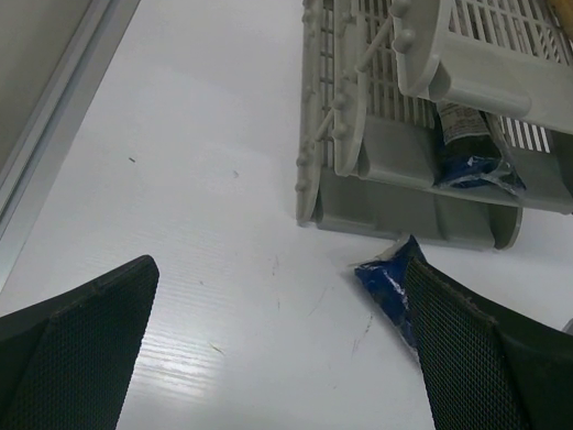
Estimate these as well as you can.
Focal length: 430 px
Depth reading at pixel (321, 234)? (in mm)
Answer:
About 443 millimetres from the camera.
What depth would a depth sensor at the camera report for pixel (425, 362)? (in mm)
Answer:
Close to 121 millimetres.
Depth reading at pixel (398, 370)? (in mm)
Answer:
Roughly 409 millimetres from the viewpoint.
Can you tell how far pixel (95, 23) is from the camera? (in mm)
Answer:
About 492 millimetres from the camera.
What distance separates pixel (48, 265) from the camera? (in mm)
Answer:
Somewhere near 363 millimetres.
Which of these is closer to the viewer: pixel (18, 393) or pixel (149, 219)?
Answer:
Pixel (18, 393) is closer.
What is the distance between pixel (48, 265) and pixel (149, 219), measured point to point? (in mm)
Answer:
That's roughly 90 millimetres.
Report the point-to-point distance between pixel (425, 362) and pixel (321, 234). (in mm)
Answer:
About 323 millimetres.
